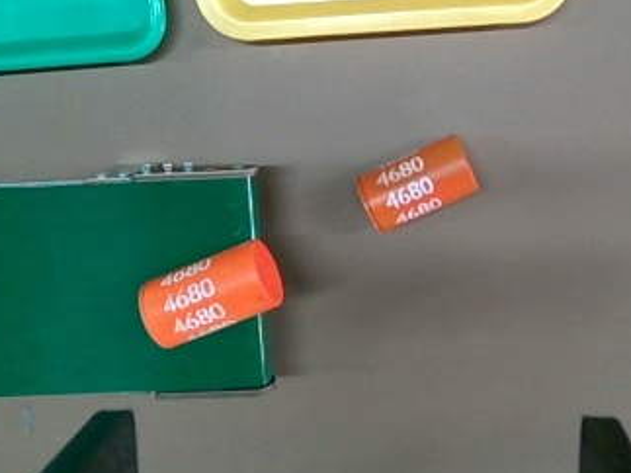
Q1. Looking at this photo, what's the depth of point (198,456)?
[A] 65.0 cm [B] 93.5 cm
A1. A

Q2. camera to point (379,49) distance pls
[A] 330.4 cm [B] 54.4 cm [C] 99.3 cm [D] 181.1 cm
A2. B

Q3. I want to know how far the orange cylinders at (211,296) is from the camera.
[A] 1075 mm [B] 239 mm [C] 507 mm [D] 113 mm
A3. C

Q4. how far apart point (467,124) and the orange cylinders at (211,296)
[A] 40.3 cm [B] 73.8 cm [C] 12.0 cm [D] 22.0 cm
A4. D

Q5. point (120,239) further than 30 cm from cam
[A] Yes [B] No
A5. A

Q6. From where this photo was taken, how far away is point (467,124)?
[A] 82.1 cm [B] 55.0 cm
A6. B

